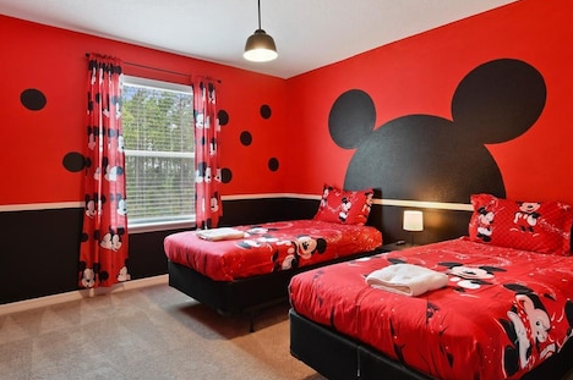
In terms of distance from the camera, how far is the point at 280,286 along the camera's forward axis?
302cm

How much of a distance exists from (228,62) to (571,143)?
363 centimetres

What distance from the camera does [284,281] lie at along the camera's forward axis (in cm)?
305

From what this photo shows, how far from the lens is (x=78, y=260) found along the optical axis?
3.41 meters

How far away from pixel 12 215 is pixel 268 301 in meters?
2.45

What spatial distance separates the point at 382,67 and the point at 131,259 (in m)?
3.52

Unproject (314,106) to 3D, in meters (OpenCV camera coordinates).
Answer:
(0.37, -1.16, 4.86)

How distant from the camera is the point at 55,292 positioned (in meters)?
3.30

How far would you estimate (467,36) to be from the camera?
10.9 feet

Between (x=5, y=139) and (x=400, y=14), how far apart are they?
379 centimetres

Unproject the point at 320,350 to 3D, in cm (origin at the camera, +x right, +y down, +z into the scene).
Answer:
(18, 88, 200)

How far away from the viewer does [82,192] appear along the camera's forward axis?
136 inches

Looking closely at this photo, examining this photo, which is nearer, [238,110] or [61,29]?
[61,29]

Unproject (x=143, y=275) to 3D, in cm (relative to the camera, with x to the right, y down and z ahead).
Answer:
(-160, 95, 385)

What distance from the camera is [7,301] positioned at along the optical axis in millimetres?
3038

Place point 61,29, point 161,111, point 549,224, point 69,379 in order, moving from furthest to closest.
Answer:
point 161,111 > point 61,29 > point 549,224 > point 69,379

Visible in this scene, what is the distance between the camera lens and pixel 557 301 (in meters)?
1.91

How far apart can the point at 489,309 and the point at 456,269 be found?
691mm

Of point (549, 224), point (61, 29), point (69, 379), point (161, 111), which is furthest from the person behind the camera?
point (161, 111)

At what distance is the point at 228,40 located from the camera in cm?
374

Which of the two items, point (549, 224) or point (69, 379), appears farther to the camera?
point (549, 224)

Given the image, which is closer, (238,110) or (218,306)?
(218,306)

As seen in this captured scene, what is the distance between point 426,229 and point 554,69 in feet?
5.59
